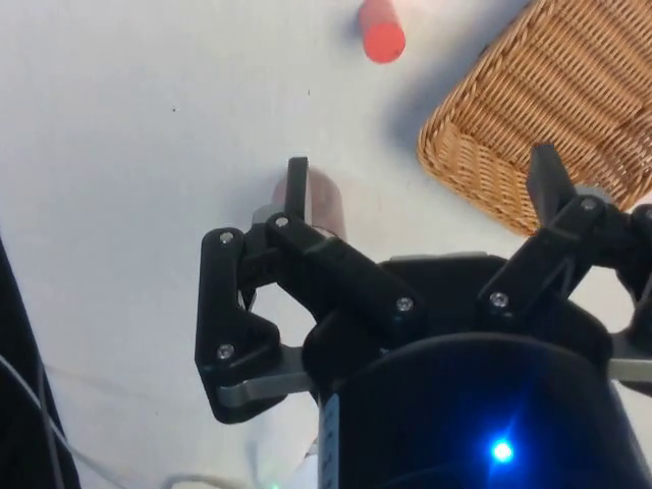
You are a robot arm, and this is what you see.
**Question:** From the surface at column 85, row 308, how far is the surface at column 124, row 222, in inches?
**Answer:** Roughly 5.0 in.

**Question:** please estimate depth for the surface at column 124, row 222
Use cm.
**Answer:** Roughly 59.2 cm.

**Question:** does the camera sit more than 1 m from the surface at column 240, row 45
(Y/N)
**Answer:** N.

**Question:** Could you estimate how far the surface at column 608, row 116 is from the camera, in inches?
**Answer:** Roughly 20.3 in.

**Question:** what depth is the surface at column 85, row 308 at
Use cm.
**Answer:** Roughly 66.1 cm.

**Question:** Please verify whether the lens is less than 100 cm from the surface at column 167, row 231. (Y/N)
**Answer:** Y.

